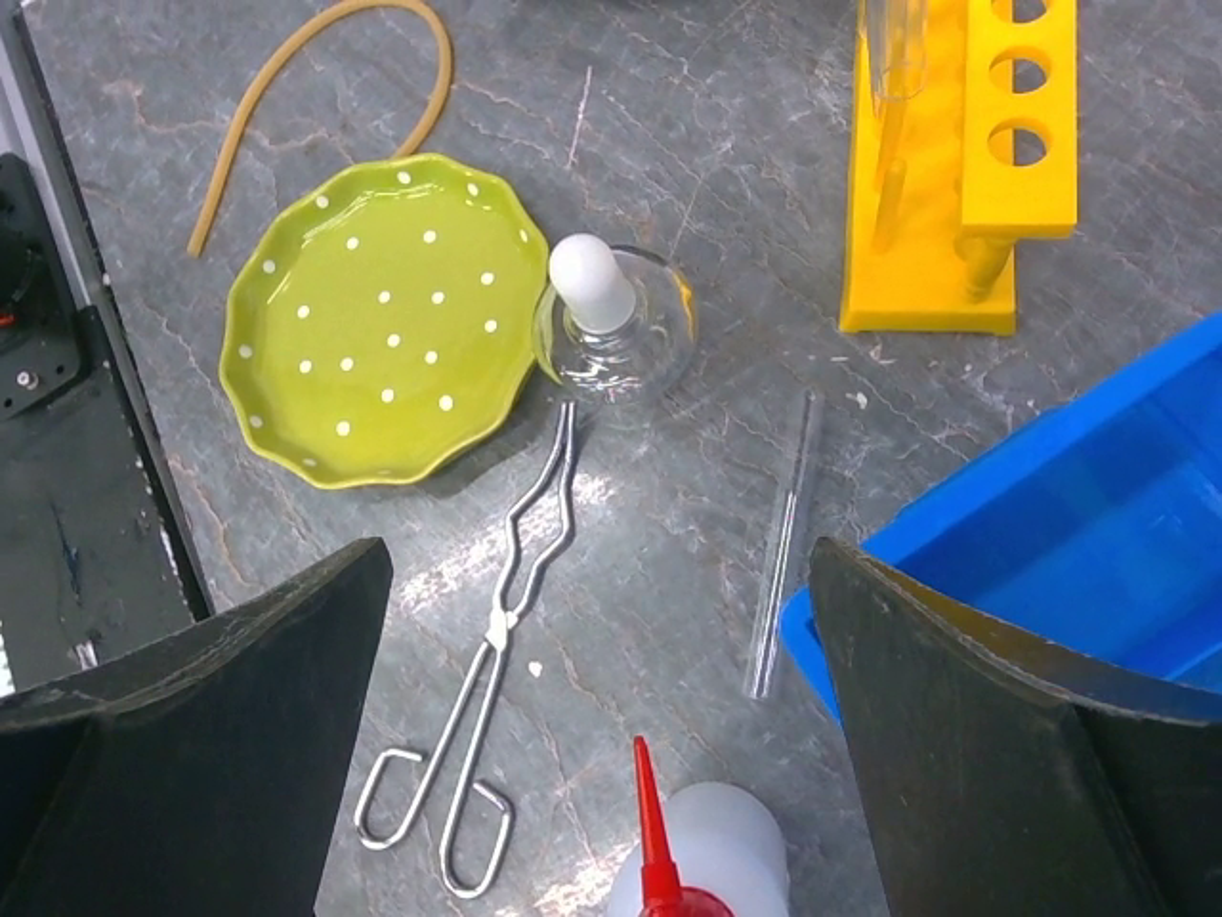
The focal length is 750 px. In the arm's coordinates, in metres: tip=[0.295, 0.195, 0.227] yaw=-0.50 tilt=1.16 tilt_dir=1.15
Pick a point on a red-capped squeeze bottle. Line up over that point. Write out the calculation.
Red-capped squeeze bottle: pixel (716, 862)
Where the gripper would land: (691, 632)
Gap right in the image ~ 0.014 m
Gap up in the image ~ -0.077 m
Image right, in the arm's axes = (cos(yaw), sin(yaw)) = (cos(-0.50), sin(-0.50)) = (0.878, -0.479)
Image up, in the arm's axes = (-sin(yaw), cos(yaw)) = (0.479, 0.878)
Move = gap right * image right + gap up * image up = 0.014 * (0.878, -0.479) + (-0.077) * (0.479, 0.878) = (-0.025, -0.074) m
New position = tip + move = (0.295, 0.195) + (-0.025, -0.074) = (0.270, 0.121) m
Length of the move = sqrt((-0.025)**2 + (-0.074)**2) = 0.078 m
Already lined up (within 0.02 m)? 0.078 >= 0.02, so no
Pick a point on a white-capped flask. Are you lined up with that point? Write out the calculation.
White-capped flask: pixel (611, 316)
Where the gripper would land: (691, 632)
Gap right in the image ~ -0.022 m
Gap up in the image ~ 0.125 m
Image right, in the arm's axes = (cos(yaw), sin(yaw)) = (cos(-0.50), sin(-0.50)) = (0.878, -0.479)
Image up, in the arm's axes = (-sin(yaw), cos(yaw)) = (0.479, 0.878)
Move = gap right * image right + gap up * image up = -0.022 * (0.878, -0.479) + 0.125 * (0.479, 0.878) = (0.041, 0.120) m
New position = tip + move = (0.295, 0.195) + (0.041, 0.120) = (0.336, 0.315) m
Length of the move = sqrt(0.041**2 + 0.120**2) = 0.127 m
Lined up (within 0.02 m)? 0.127 >= 0.02, so no
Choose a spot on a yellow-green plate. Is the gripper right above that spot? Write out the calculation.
Yellow-green plate: pixel (384, 316)
Where the gripper would land: (691, 632)
Gap right in the image ~ -0.163 m
Gap up in the image ~ 0.175 m
Image right, in the arm's axes = (cos(yaw), sin(yaw)) = (cos(-0.50), sin(-0.50)) = (0.878, -0.479)
Image up, in the arm's axes = (-sin(yaw), cos(yaw)) = (0.479, 0.878)
Move = gap right * image right + gap up * image up = -0.163 * (0.878, -0.479) + 0.175 * (0.479, 0.878) = (-0.059, 0.232) m
New position = tip + move = (0.295, 0.195) + (-0.059, 0.232) = (0.236, 0.427) m
Length of the move = sqrt((-0.059)**2 + 0.232**2) = 0.239 m
Lined up (within 0.02 m)? 0.239 >= 0.02, so no
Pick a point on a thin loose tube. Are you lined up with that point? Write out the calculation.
Thin loose tube: pixel (783, 545)
Where the gripper would land: (691, 632)
Gap right in the image ~ 0.045 m
Gap up in the image ~ 0.038 m
Image right, in the arm's axes = (cos(yaw), sin(yaw)) = (cos(-0.50), sin(-0.50)) = (0.878, -0.479)
Image up, in the arm's axes = (-sin(yaw), cos(yaw)) = (0.479, 0.878)
Move = gap right * image right + gap up * image up = 0.045 * (0.878, -0.479) + 0.038 * (0.479, 0.878) = (0.058, 0.012) m
New position = tip + move = (0.295, 0.195) + (0.058, 0.012) = (0.353, 0.207) m
Length of the move = sqrt(0.058**2 + 0.012**2) = 0.059 m
Lined up (within 0.02 m)? 0.059 >= 0.02, so no
